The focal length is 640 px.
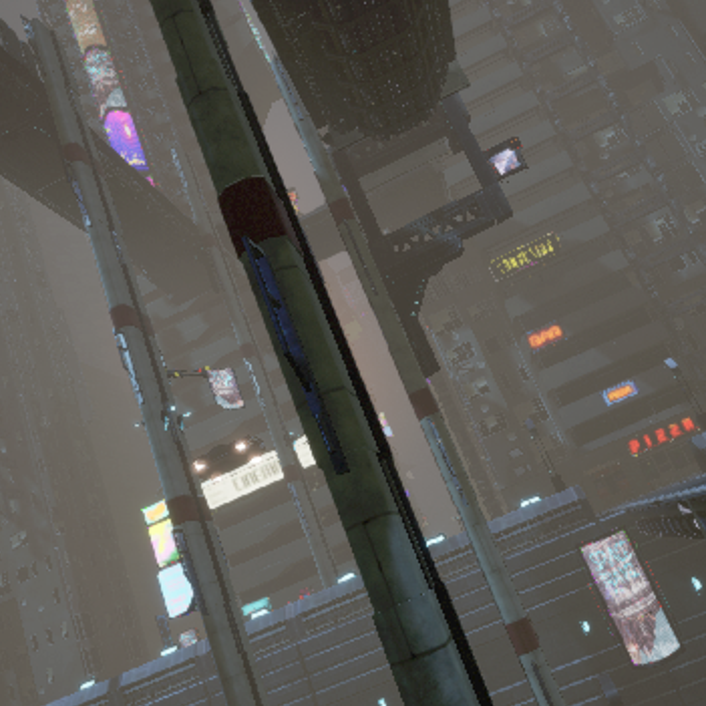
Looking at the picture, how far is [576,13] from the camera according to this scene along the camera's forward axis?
5837 cm

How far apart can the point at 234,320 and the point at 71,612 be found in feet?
102

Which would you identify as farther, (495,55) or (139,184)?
(495,55)

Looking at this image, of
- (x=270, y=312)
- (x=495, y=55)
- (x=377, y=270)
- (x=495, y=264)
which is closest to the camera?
(x=270, y=312)

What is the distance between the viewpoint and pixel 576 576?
3265cm

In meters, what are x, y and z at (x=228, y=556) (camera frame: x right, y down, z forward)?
(-9.73, 16.22, 50.49)

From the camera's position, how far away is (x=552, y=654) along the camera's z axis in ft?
105

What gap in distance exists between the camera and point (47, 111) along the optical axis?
3411 cm

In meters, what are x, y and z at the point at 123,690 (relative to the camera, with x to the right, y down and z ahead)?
(-13.63, 20.33, 37.99)

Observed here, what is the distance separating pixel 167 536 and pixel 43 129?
21.7 metres

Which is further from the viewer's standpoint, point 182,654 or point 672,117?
point 672,117

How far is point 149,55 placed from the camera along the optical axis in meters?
63.2

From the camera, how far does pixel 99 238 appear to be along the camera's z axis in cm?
3025

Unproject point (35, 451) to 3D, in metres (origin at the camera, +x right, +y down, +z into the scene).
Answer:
(-29.07, 9.31, 60.44)

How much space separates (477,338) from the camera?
50445 mm

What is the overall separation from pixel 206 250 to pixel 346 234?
74.4 feet

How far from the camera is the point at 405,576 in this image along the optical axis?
8.02 metres

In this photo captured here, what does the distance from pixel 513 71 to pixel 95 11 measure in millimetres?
40110

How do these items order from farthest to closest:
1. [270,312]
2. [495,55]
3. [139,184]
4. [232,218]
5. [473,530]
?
1. [495,55]
2. [139,184]
3. [473,530]
4. [232,218]
5. [270,312]

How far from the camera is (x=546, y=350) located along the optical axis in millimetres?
45889

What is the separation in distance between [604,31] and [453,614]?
60.5m

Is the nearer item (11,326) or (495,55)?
(495,55)

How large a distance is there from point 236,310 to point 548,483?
25661mm
